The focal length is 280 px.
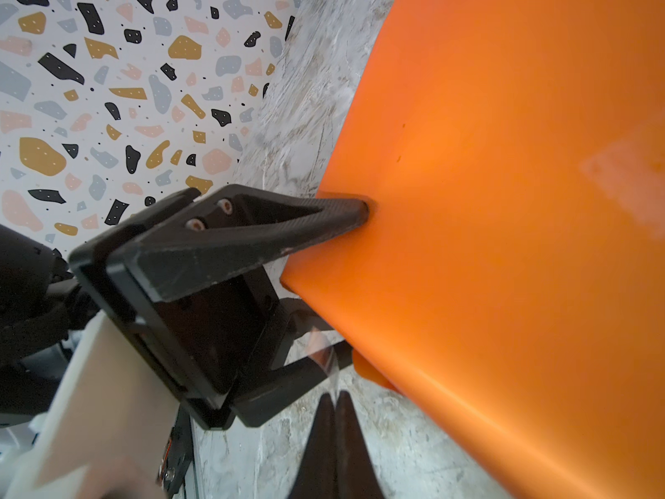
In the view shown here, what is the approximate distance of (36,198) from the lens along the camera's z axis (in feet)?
1.708

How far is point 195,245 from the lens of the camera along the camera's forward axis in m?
0.092

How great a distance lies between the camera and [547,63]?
0.199 feet

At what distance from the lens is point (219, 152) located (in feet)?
2.108

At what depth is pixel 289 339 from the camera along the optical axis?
0.152 m

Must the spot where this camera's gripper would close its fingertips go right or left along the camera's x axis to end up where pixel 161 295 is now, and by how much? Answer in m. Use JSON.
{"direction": "left", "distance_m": 0.060}

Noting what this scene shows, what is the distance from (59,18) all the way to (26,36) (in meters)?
0.057

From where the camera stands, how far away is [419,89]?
3.80 inches

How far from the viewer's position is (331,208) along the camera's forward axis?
0.105 m

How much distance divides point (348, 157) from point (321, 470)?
0.105 meters

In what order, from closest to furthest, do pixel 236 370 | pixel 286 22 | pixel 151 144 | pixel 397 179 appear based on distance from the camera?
pixel 397 179 < pixel 236 370 < pixel 151 144 < pixel 286 22

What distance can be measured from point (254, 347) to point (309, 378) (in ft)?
0.132

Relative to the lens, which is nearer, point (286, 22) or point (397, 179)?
point (397, 179)

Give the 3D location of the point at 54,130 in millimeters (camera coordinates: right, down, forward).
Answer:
(-501, -200, 508)

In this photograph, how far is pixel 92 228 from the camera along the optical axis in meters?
0.572

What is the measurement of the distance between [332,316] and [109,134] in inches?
26.09

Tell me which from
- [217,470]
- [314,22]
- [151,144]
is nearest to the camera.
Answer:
[217,470]

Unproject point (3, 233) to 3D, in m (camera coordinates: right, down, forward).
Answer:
(-0.147, -0.007, 0.127)

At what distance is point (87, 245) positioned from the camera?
100 mm

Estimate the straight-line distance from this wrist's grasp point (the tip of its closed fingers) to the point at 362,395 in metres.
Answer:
0.087

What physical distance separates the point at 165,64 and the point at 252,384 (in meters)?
0.655

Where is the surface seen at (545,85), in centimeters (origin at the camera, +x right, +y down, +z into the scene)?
(4.6, -3.3, 6.0)

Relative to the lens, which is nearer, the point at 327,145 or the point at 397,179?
the point at 397,179

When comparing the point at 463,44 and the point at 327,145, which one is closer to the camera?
the point at 463,44

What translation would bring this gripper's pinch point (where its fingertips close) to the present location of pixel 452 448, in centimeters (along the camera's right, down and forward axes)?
(5.3, 3.4, 3.0)

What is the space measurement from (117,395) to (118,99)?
2.083ft

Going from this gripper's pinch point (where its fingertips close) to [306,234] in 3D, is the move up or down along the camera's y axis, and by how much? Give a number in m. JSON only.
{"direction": "up", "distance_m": 0.055}
